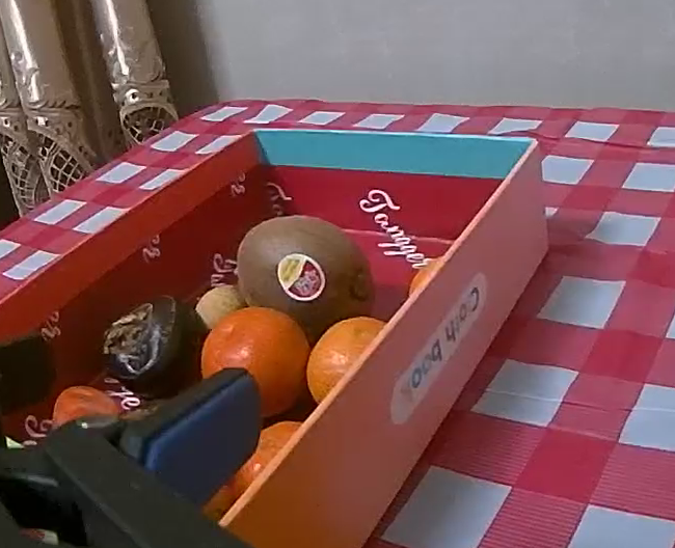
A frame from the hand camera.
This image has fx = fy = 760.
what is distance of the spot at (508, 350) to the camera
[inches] 12.0 inches
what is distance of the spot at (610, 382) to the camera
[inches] 10.7 inches
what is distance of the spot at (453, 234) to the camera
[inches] 15.1 inches
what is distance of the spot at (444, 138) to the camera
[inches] 14.2 inches
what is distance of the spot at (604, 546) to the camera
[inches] 8.3 inches
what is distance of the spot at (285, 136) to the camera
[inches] 16.3 inches
